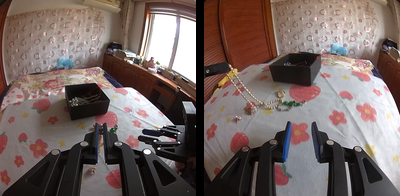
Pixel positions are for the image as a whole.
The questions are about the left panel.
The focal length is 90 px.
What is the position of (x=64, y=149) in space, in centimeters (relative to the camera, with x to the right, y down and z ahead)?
(-8.4, 12.5, 19.3)

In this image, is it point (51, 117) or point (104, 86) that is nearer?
point (51, 117)

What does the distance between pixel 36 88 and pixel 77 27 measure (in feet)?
5.214

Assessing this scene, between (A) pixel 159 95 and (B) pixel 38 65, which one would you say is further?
(B) pixel 38 65

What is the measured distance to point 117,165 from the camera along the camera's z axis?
17.3 cm

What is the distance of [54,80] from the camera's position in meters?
1.108

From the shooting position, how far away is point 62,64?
1.850 metres

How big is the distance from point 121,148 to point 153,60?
1755mm

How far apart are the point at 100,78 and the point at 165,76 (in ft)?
3.753

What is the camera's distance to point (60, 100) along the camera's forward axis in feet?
1.143

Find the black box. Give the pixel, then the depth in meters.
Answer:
(89, 105), 0.267 meters

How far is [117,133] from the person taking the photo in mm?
254

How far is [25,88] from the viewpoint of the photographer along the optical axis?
80.7 centimetres

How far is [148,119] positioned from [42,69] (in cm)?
214.0

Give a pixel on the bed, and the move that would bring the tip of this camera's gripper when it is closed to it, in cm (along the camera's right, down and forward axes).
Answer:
(25, 120), offset (-24.6, 3.1, 10.5)

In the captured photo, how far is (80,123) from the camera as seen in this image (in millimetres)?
270

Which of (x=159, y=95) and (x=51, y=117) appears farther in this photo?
(x=159, y=95)

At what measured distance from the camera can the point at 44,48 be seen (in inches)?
59.13

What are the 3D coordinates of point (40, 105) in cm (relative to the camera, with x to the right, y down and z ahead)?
(-22.2, 2.5, 30.8)
